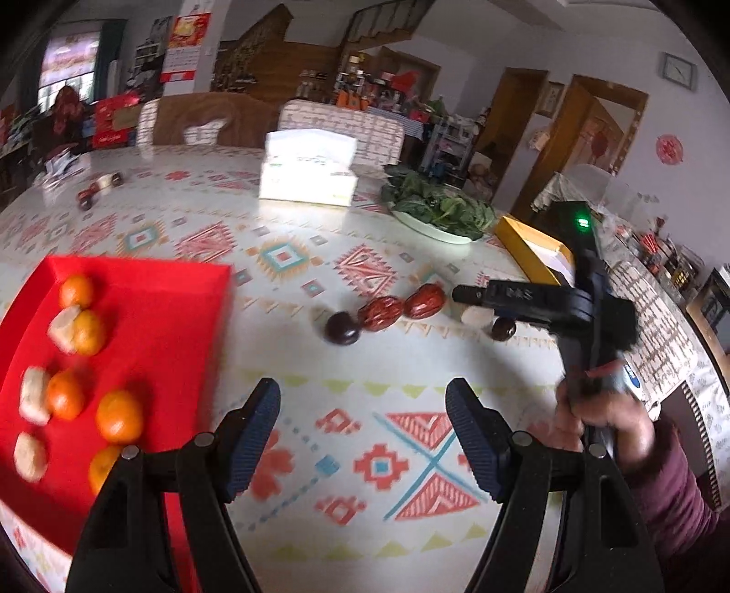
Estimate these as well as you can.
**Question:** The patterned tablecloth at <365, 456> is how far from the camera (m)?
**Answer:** 0.165

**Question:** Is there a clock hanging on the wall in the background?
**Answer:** Yes, there is.

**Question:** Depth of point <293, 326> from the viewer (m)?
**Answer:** 0.226

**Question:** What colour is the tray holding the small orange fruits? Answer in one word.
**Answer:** Red

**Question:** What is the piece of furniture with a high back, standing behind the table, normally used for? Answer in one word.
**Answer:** Sitting

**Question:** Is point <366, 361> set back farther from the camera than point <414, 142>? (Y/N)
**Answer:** N

